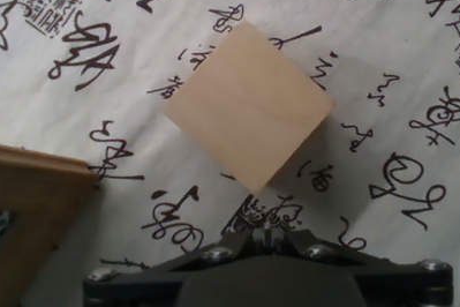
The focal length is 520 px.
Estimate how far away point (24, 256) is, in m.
0.28
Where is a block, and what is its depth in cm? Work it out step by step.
Location: (249, 105)
Edge pixels: (202, 63), (296, 150)
Apparent size = √((296 − 202)² + (150 − 63)²) = 128 px
Real size ≈ 6.1 cm
Depth = focal length × real size ÷ apparent size = 520 × 6.1 ÷ 128 = 24.8 cm
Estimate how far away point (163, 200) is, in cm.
30.2
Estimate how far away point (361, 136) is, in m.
0.31
